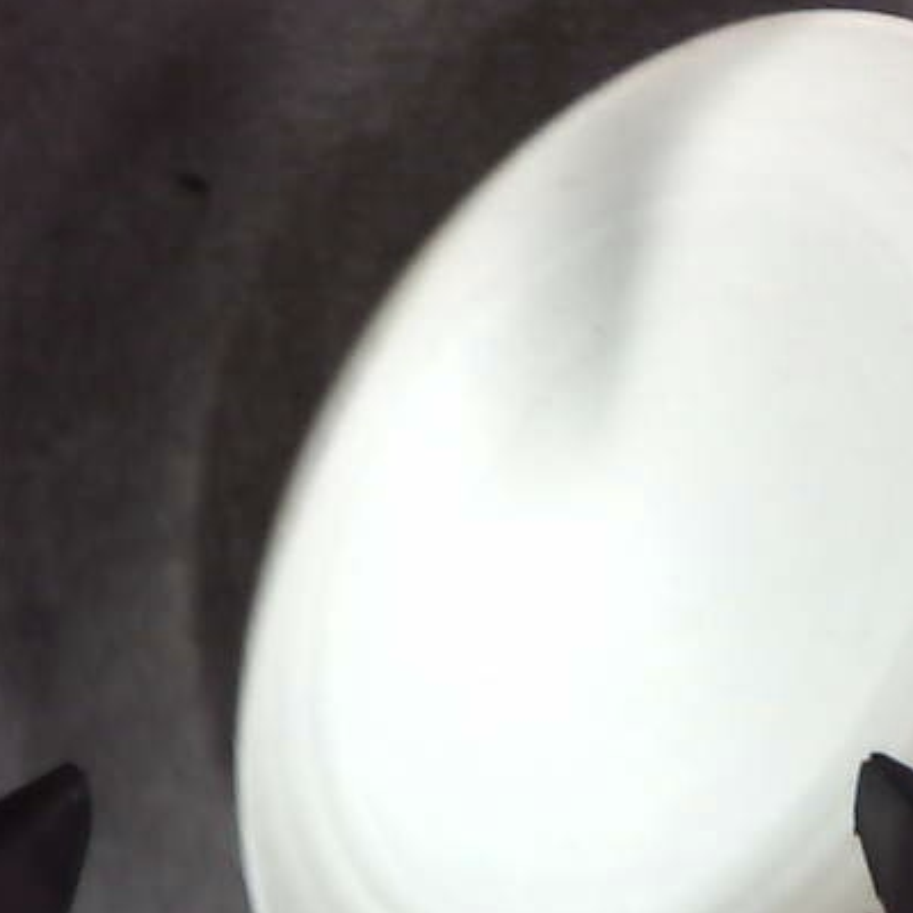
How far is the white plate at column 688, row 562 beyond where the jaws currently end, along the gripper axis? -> 0.081 m in the pointing direction.
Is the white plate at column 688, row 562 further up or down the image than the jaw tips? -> In the image, the white plate at column 688, row 562 appears further up.
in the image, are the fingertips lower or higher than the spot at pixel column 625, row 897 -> In the image, the fingertips appear higher than the spot at pixel column 625, row 897.
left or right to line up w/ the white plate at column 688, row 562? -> Right, as far as I can tell.
